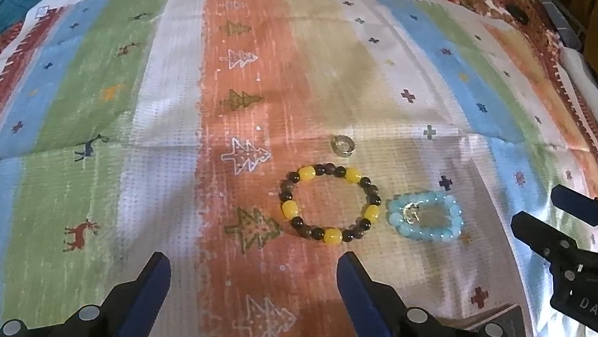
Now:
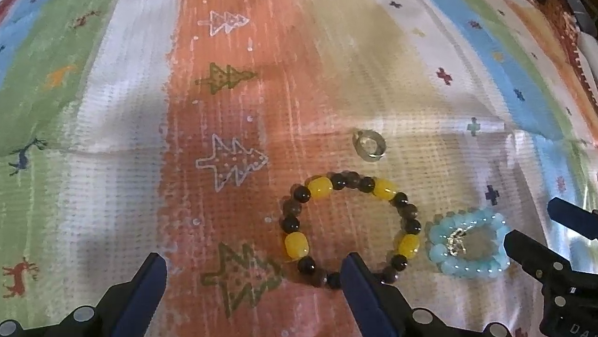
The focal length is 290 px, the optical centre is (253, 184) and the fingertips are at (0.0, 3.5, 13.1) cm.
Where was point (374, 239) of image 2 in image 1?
[346, 208]
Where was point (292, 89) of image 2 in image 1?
[288, 108]
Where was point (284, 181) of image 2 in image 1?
[282, 169]
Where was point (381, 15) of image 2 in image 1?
[360, 50]
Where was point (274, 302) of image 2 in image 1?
[275, 246]
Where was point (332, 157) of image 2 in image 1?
[316, 154]
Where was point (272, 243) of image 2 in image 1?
[273, 208]
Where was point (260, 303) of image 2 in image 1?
[265, 246]
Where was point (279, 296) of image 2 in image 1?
[278, 242]
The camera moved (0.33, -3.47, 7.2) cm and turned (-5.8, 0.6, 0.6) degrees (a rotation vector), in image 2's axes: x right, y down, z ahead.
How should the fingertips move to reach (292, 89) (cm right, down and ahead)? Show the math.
Match in image 1: (288, 108)
Lens distortion: too large to triangulate
Depth by eye ~ 18.4 cm
Right of the camera ~ 2.6 cm
Down from the camera ~ -6.3 cm
From the fingertips = (right, down, depth) - fingertips = (2.6, -6.3, 18.4) - (0.0, 3.5, 13.1) = (2.6, -9.8, 5.3) cm
Would closing now pinch that exact spot? no
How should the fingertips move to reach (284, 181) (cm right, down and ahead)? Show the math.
Match in image 1: (282, 169)
Lens distortion: small
Corrected for the turn = (282, 169) rotated by (5.8, -0.6, -0.6) degrees = (279, 139)
Shift in y = 139 - 181 = -42 px
Pixels from centre = 139 - 184 = -45 px
Depth = (focal length * move down - pixels from centre * move ahead) / shift = (290 * (-3.47) - (-45) * 7.2) / (-42) = (-1006.3 - (-324)) / (-42) = -682.3 / (-42) = 16.2 cm
Right of the camera = (x - centre x) * depth / focal length = (284 - 253) * 16.2 / 290 = 1.7 cm
Down from the camera = (y - centre y) * depth / focal length = (181 - 184) * 16.2 / 290 = -0.2 cm
From the fingertips = (right, down, depth) - fingertips = (1.7, -0.2, 16.2) - (0.0, 3.5, 13.1) = (1.7, -3.7, 3.1) cm
Would closing now pinch that exact spot? no
